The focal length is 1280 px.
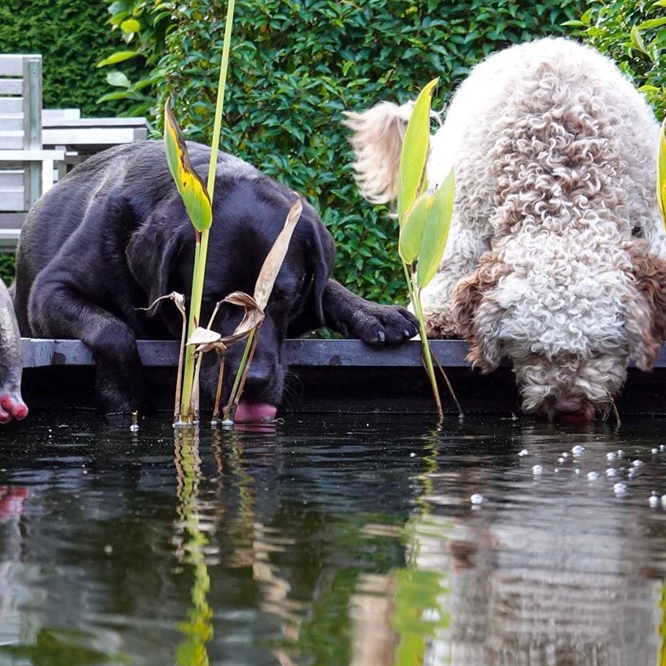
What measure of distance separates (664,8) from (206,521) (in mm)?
3852

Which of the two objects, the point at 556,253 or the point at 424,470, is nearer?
the point at 424,470

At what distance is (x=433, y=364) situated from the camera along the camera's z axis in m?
4.40

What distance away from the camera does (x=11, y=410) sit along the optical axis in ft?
11.9

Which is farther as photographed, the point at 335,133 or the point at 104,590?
the point at 335,133

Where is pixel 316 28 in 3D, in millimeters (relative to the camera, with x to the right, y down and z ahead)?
(-91, -1719, 7203)

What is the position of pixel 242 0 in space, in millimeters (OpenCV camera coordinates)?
(-504, -1846, 7077)

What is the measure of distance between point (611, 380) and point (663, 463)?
1214mm

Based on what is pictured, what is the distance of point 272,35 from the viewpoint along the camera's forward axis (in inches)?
289

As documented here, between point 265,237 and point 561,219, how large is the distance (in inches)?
39.9

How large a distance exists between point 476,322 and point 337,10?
3.43 metres

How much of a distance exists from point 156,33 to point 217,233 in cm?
575

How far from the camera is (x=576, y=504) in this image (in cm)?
235

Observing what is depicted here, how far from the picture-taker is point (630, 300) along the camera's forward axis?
4113 mm

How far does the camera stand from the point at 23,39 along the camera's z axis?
463 inches

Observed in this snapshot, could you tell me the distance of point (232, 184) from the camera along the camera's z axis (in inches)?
172

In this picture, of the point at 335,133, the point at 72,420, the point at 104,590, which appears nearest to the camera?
the point at 104,590

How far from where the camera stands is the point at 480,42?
24.2 feet

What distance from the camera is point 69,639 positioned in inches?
53.5

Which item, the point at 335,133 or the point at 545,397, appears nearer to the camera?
the point at 545,397

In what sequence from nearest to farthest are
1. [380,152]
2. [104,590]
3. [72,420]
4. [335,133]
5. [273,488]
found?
[104,590], [273,488], [72,420], [380,152], [335,133]

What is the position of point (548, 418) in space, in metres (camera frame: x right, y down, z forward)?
(0.71, 0.28, 4.22)

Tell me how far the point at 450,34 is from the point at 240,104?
125 cm
